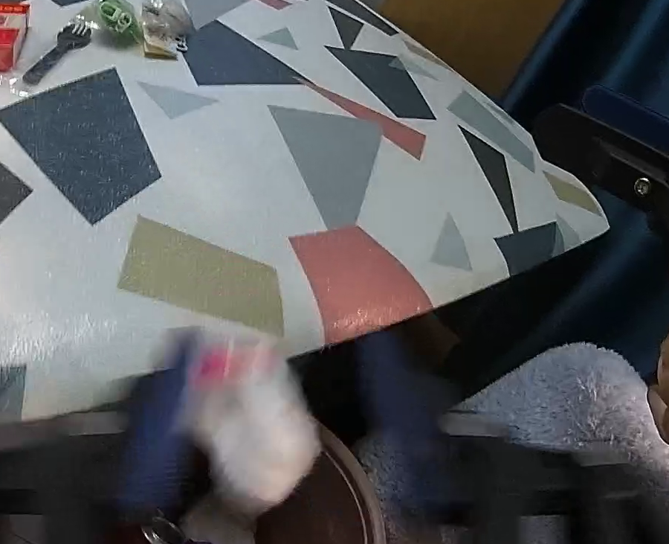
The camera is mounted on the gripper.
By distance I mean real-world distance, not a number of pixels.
| distance the spot at pixel (100, 106) to the spot at pixel (528, 247) | 14 inches. |
| depth at the spot at pixel (412, 198) | 14 inches. |
| depth at the spot at pixel (401, 212) | 13 inches. |
| distance camera to the spot at pixel (569, 162) | 5 inches. |
| the spot at pixel (528, 247) camera depth | 15 inches. |
| the spot at pixel (661, 196) vs the spot at pixel (100, 106) farther | The spot at pixel (100, 106). |
